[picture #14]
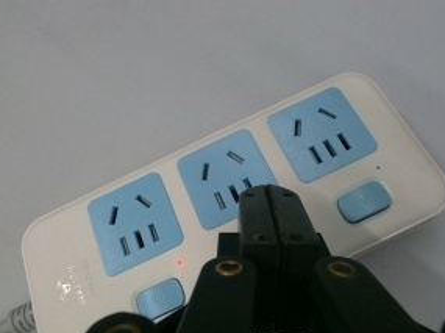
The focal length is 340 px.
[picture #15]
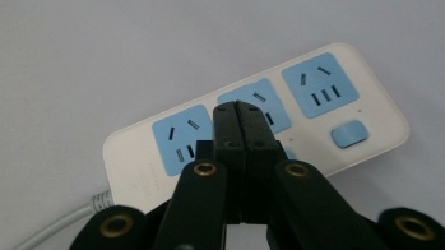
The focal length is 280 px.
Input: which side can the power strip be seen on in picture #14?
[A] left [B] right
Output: [A]
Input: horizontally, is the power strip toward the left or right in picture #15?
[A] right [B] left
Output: [A]
